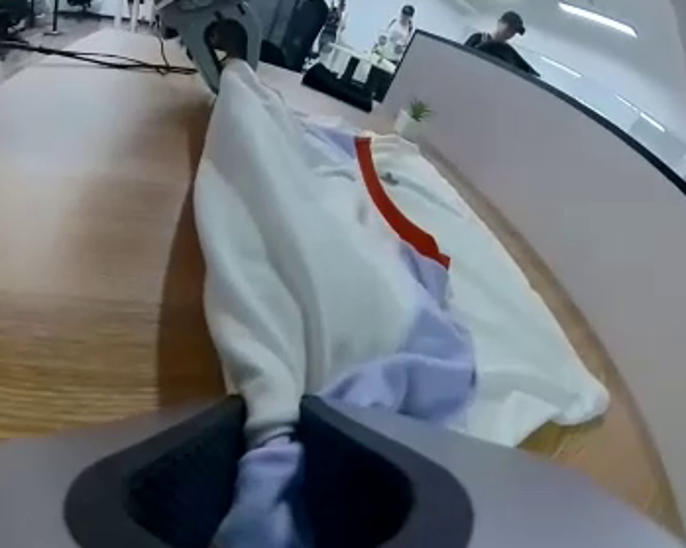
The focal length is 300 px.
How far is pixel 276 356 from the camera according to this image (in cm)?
12.0

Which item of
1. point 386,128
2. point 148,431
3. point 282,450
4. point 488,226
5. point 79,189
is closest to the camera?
point 148,431

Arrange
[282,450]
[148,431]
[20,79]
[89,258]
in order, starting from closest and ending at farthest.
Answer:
[148,431], [282,450], [89,258], [20,79]

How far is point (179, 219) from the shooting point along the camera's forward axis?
0.176 metres

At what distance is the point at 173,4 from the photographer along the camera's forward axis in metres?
0.225

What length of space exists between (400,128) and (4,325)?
686mm

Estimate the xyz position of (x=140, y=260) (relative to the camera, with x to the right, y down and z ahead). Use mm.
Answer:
(-113, -7, 143)

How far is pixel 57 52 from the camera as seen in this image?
0.817ft

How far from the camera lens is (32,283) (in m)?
0.098

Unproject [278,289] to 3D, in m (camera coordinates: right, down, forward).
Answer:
(-0.030, 0.007, 0.136)

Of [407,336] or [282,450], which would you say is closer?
[282,450]

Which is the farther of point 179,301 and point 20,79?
point 20,79

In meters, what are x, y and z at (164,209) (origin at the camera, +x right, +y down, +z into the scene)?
(-0.120, -0.044, 0.175)

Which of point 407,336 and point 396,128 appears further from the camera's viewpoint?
point 396,128

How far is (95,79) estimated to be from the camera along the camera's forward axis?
25.1 cm

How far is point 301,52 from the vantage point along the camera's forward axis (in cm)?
100.1

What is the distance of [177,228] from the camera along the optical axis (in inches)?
6.70

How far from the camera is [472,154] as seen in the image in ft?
2.011

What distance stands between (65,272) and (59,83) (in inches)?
12.34

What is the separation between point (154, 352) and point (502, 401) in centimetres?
21.0

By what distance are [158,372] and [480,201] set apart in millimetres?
581

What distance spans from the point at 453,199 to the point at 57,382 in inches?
18.41

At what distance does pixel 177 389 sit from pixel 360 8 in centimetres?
596.0
